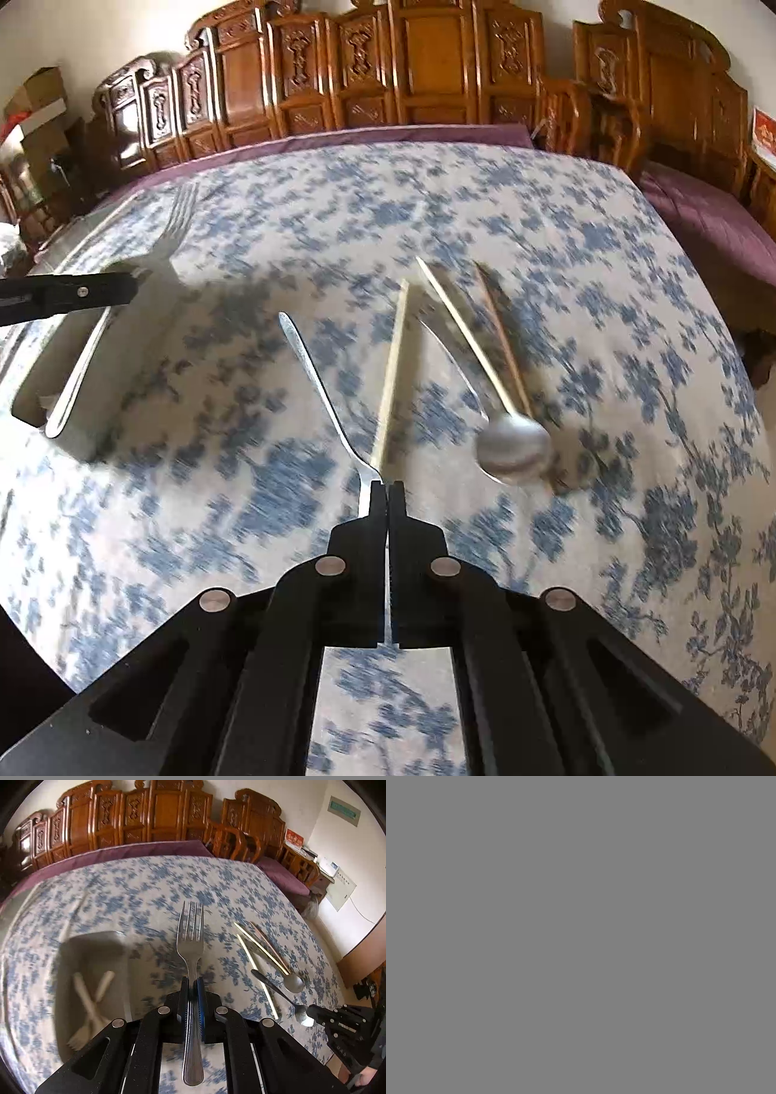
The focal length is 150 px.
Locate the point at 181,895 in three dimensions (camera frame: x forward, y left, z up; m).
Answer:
(0.363, 0.028, 0.124)

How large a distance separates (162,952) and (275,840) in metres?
1.570

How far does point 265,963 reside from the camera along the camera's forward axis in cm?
28.4

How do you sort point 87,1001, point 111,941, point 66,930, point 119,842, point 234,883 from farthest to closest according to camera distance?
1. point 119,842
2. point 234,883
3. point 66,930
4. point 111,941
5. point 87,1001

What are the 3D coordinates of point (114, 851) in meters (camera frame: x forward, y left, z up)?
(0.746, 0.519, 0.614)

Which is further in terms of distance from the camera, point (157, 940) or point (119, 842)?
point (119, 842)

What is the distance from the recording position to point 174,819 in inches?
32.32

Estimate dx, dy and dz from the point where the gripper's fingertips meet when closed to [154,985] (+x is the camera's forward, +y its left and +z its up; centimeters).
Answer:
(9.6, 6.1, -3.1)

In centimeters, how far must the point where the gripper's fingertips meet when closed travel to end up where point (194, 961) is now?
2.1

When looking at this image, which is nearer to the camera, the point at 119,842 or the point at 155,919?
the point at 155,919

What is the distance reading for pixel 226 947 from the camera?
29.2cm

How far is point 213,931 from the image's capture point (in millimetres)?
312

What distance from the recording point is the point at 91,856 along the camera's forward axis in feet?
2.313

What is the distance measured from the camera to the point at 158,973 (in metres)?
0.240

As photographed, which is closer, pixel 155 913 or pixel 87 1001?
pixel 87 1001

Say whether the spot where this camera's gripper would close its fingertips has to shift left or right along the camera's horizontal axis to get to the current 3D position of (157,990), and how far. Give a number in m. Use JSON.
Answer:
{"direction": "left", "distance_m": 0.056}

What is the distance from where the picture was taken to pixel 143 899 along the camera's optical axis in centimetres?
33.7

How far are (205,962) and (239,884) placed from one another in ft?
1.063

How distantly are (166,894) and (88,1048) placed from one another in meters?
0.358

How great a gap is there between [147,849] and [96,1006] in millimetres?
953

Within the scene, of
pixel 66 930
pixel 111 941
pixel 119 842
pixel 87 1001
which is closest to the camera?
pixel 87 1001

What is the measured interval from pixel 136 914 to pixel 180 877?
20.0 centimetres

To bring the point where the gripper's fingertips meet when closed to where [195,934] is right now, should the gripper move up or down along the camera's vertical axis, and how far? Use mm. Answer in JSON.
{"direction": "up", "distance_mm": 45}

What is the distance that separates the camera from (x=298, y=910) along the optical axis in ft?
3.352

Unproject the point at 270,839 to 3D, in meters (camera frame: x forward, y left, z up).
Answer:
(1.022, -0.757, 1.022)

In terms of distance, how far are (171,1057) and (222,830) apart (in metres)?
1.033

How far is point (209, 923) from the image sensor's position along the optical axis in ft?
1.057
